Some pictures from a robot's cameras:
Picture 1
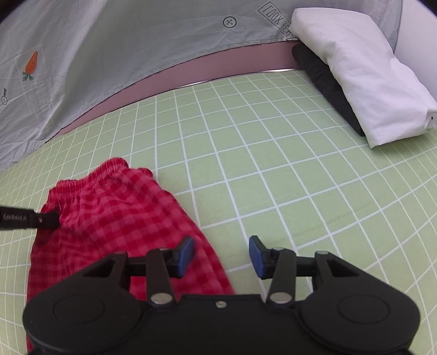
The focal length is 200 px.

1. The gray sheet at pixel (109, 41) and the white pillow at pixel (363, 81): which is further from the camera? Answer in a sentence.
The farther one is the gray sheet.
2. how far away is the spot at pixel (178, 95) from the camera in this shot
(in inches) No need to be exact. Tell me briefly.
Depth: 14 inches.
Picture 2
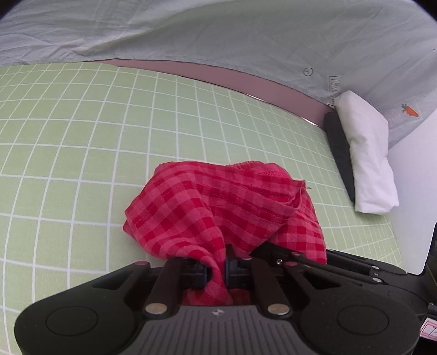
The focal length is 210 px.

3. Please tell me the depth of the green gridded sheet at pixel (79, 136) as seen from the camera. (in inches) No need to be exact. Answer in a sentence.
I'd estimate 9 inches.
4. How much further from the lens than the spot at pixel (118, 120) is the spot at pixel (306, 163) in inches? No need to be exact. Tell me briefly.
6 inches behind.
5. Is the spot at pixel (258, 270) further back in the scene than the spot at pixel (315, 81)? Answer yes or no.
No.
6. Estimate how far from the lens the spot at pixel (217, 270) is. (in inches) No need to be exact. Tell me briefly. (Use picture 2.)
4 inches, roughly.
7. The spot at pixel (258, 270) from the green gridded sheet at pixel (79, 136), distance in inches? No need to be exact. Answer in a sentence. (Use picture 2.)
It comes to 11 inches.
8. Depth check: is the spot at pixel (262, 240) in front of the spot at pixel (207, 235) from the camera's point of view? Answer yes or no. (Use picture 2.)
No.
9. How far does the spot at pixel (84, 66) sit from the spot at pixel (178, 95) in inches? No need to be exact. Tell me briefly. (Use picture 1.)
About 8 inches.
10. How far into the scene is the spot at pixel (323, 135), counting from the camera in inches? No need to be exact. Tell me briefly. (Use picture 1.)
Roughly 10 inches.
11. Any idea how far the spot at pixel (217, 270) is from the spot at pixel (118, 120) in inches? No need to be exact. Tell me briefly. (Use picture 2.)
10 inches
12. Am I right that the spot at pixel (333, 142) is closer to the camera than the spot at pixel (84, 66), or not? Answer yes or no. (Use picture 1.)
Yes.
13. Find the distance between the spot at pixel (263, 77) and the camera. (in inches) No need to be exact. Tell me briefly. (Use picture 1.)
14 inches.
